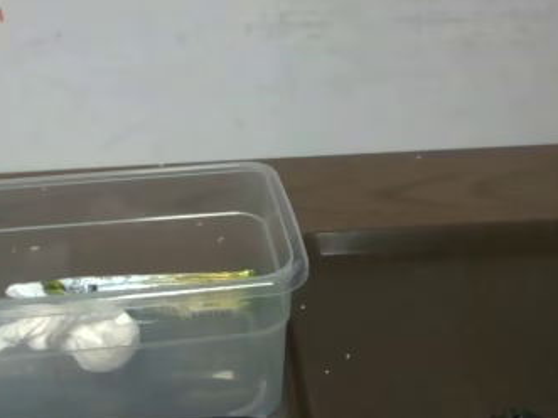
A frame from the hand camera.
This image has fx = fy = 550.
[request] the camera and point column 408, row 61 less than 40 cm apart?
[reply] No.
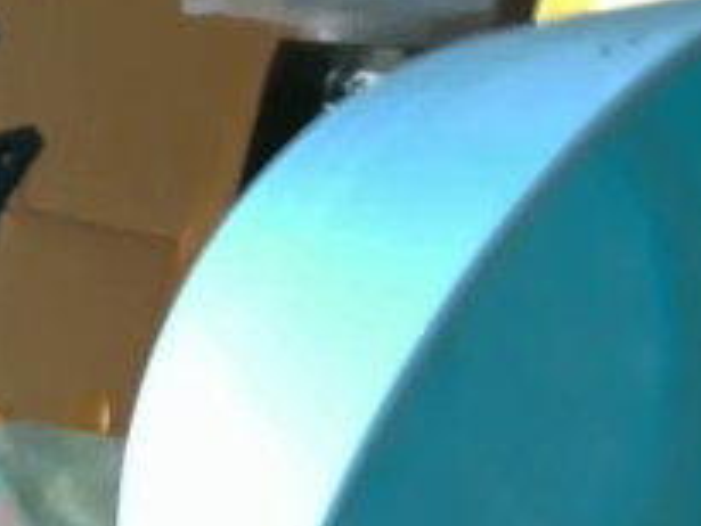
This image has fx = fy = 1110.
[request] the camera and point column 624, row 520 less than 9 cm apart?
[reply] No.
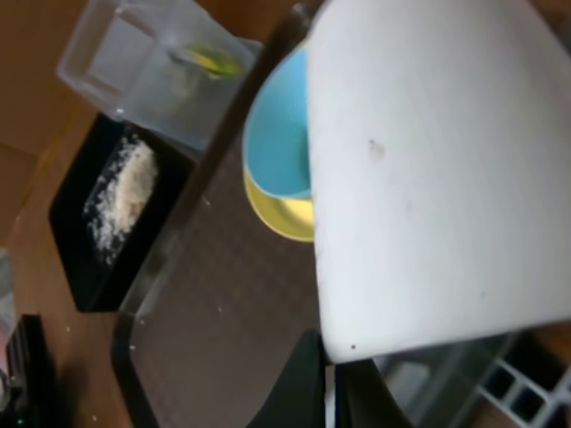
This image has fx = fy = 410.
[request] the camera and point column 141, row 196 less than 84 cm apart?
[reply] Yes.
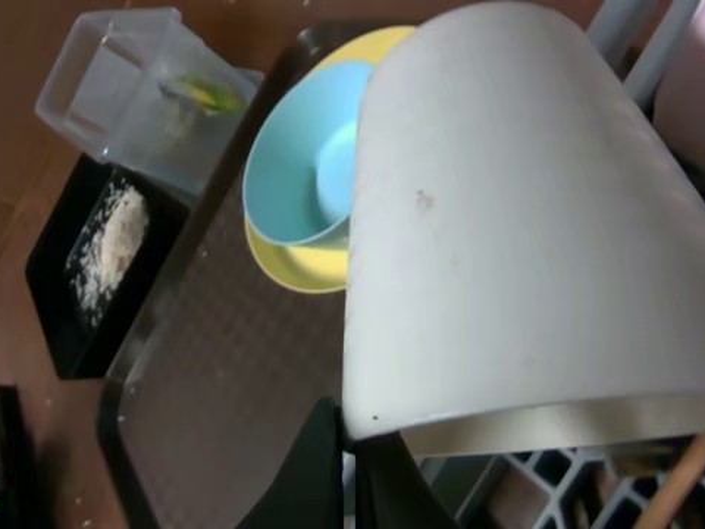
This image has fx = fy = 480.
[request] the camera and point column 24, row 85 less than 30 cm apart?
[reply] No.
